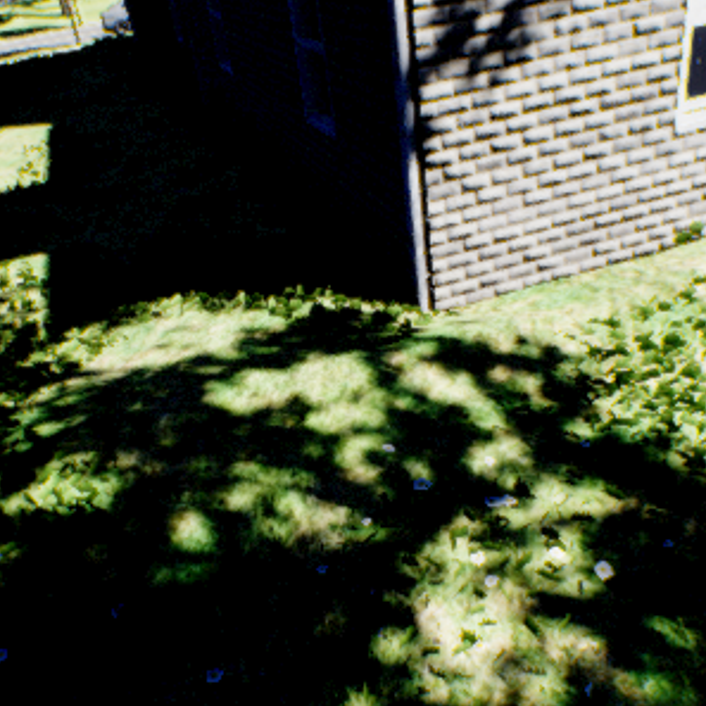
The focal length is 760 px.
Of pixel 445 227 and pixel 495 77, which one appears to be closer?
pixel 495 77

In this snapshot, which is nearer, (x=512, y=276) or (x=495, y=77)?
(x=495, y=77)

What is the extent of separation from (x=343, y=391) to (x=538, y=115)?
8.52 ft

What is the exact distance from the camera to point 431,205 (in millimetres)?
5760

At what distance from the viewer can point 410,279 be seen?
656 centimetres

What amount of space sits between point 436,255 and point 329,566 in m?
2.93

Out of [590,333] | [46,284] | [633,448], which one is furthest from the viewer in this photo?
[46,284]

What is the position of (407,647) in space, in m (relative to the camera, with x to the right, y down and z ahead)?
(0.25, 1.38, 3.49)

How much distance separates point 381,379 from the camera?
4898 millimetres

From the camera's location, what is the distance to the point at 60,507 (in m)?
4.31

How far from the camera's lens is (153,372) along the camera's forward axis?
5567 mm

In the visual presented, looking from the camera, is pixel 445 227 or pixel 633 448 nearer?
pixel 633 448

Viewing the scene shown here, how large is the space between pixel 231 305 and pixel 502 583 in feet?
12.6

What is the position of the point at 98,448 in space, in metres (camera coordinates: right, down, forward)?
(-1.59, 0.60, 4.64)

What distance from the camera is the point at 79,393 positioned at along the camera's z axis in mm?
5599

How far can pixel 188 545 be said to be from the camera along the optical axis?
393 centimetres

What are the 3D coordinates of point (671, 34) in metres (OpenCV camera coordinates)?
(2.30, -2.30, 5.83)

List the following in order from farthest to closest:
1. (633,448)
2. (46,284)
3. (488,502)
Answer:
(46,284) → (633,448) → (488,502)

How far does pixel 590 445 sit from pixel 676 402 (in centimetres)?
58

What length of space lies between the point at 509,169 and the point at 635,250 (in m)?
1.50

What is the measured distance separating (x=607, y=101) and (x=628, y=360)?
7.12 ft

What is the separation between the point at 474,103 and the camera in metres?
5.53

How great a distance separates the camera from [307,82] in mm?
8061
